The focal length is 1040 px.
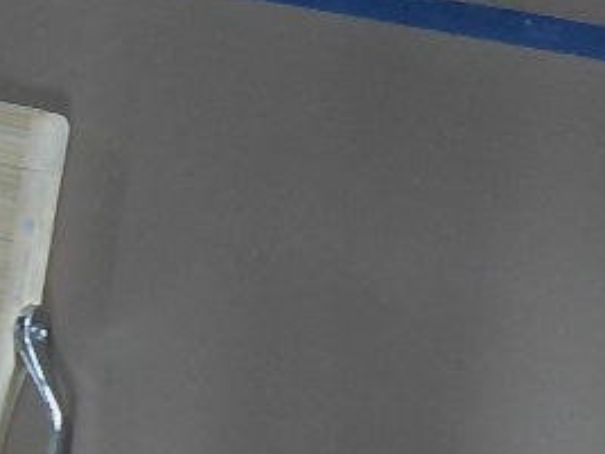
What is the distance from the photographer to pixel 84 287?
13.70 inches

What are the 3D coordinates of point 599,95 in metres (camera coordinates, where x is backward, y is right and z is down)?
(-0.310, 0.089, -0.040)

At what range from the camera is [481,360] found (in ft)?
1.050

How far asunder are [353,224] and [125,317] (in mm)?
81

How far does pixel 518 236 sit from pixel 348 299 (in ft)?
0.186

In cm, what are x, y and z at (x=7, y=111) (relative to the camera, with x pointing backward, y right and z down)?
(-33.8, -8.9, -3.5)

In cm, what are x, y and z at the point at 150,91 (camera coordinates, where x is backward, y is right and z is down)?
(-34.2, -4.7, -4.2)

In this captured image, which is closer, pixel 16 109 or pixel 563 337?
pixel 563 337

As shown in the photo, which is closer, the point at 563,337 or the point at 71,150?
the point at 563,337

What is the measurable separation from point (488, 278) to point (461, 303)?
0.038 feet

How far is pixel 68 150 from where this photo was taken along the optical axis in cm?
34.8

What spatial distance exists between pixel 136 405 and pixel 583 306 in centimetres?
14.7

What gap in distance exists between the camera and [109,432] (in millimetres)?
348

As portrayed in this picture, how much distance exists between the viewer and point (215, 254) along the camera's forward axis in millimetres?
338

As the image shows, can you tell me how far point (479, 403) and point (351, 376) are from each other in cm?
4.2

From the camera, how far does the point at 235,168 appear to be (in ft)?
1.103

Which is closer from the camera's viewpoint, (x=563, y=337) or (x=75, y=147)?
(x=563, y=337)

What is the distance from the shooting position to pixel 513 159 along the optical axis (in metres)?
0.317

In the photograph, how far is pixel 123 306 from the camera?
34.5cm

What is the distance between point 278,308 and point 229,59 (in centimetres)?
7.9

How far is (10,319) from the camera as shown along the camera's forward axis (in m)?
0.338
